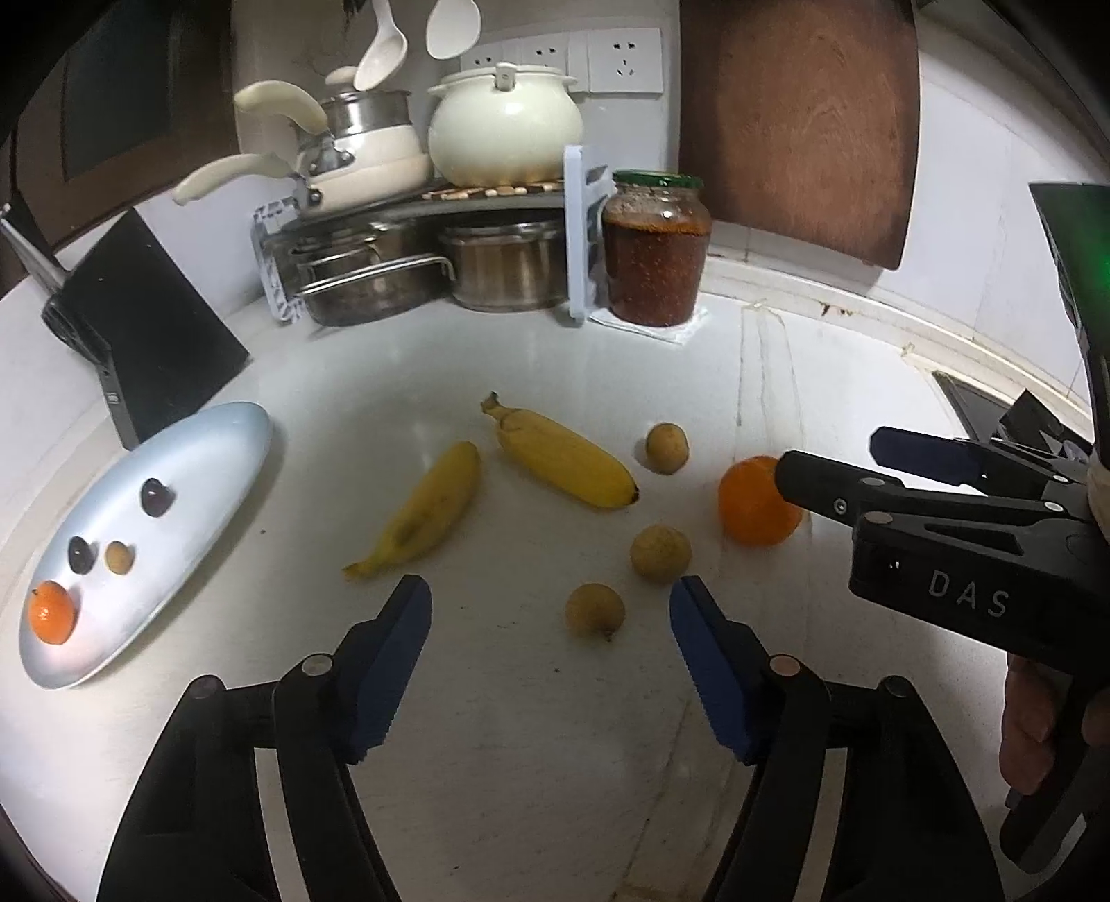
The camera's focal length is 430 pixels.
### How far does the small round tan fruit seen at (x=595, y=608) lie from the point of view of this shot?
16.0 centimeters.

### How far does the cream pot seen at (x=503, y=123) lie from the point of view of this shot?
28.7 centimeters.

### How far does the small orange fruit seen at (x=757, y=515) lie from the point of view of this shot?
18.0 centimeters.

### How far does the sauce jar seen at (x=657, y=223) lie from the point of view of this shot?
30.5 centimeters.

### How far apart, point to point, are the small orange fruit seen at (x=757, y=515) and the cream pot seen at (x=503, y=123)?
37.4 centimeters.

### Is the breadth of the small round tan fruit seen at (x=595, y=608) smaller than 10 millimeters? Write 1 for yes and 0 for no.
0

